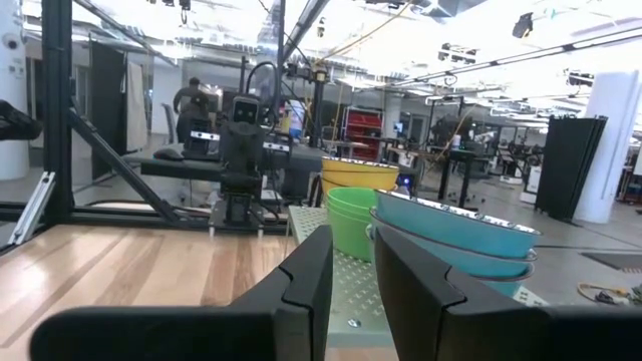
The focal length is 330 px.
the green bowl at (351,240) along-axis offset from the jaw tips: 199 millimeters
